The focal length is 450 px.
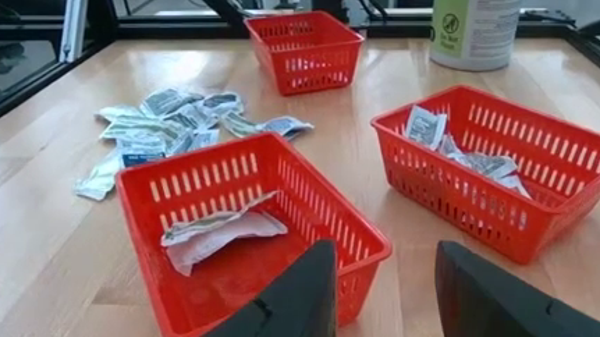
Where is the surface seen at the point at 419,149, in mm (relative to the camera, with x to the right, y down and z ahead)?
(83, -13, 309)

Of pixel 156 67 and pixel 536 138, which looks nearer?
pixel 536 138

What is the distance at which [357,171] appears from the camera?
379 mm

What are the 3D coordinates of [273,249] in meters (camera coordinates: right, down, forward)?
(-0.017, 0.054, 0.298)

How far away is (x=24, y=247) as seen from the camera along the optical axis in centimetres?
32.3

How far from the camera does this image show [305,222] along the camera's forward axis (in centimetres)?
29.9

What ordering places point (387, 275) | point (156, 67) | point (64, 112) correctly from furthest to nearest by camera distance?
point (156, 67) → point (64, 112) → point (387, 275)

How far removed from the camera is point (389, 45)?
0.66 meters

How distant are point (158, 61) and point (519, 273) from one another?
0.55 m

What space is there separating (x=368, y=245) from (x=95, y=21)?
25.41 inches

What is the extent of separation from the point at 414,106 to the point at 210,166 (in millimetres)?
160

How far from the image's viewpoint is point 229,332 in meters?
0.06

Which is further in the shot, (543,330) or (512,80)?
(512,80)

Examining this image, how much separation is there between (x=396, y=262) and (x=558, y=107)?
0.968 ft

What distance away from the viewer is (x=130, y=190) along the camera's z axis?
0.29 m

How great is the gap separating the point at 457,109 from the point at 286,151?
16.6 cm

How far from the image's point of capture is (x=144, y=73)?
2.012ft

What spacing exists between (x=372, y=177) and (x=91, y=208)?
0.22 m

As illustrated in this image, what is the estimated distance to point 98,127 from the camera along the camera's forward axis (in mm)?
480

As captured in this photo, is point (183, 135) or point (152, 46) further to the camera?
point (152, 46)

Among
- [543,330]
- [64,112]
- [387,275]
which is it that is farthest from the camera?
[64,112]

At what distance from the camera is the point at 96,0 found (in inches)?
27.77

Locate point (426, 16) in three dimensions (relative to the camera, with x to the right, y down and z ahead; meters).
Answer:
(0.199, -0.238, 0.709)
